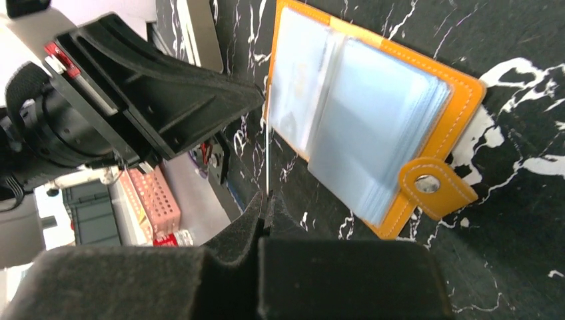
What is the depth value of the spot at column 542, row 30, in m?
I'd say 0.101 metres.

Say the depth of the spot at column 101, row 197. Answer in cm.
That's 248.6 centimetres.

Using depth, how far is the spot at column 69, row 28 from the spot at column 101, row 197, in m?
~2.737 metres

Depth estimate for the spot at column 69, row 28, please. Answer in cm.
Its depth is about 18.8 centimetres.

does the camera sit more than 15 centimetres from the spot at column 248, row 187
Yes

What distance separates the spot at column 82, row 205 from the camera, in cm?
The spot at column 82, row 205 sits about 238.4 centimetres away.

